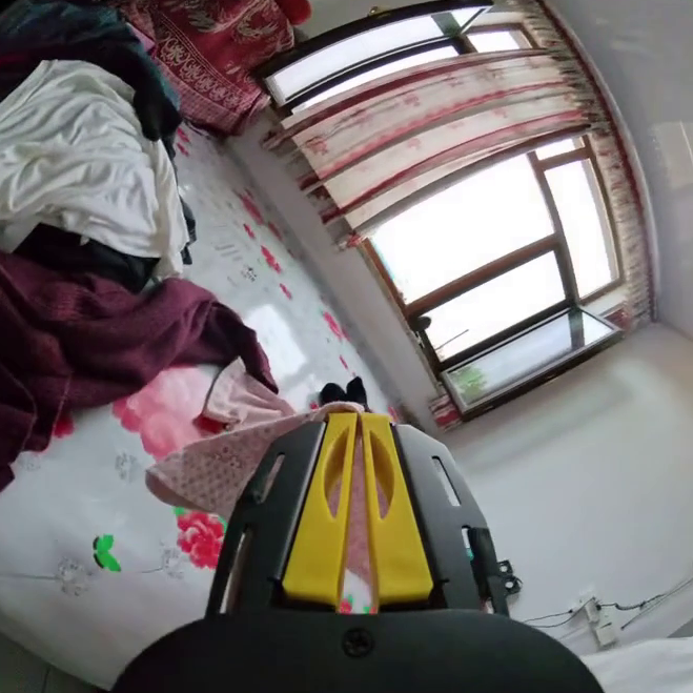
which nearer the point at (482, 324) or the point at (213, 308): The point at (213, 308)
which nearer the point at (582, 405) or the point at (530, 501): The point at (530, 501)
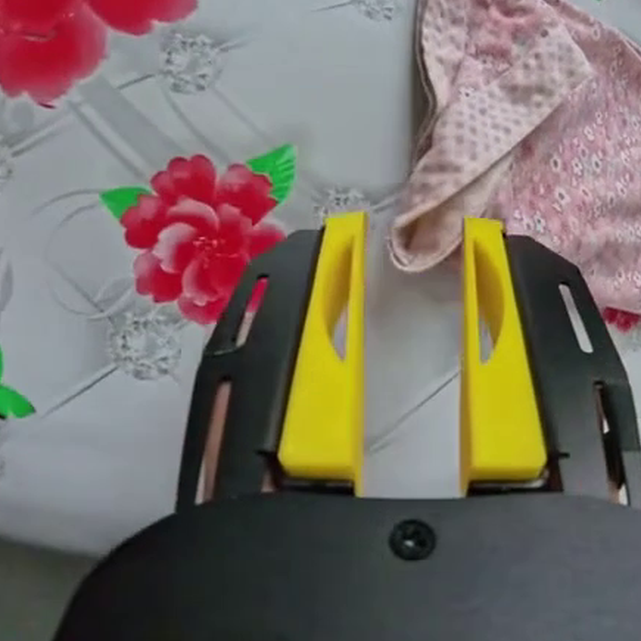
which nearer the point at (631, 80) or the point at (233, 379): The point at (233, 379)
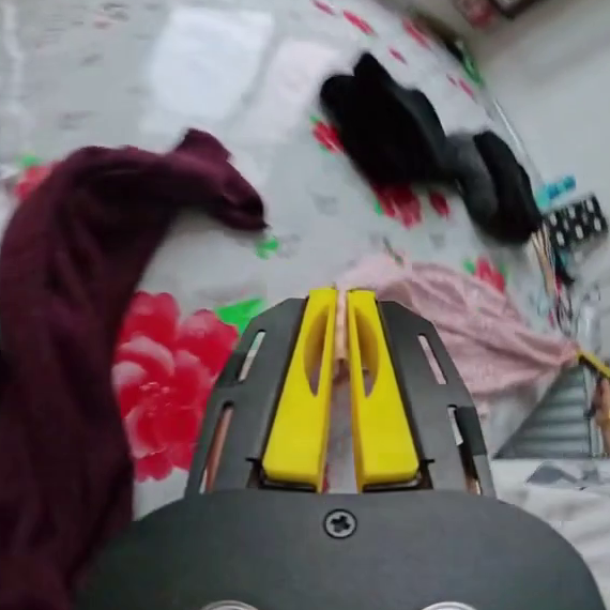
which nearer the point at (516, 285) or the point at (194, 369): The point at (194, 369)
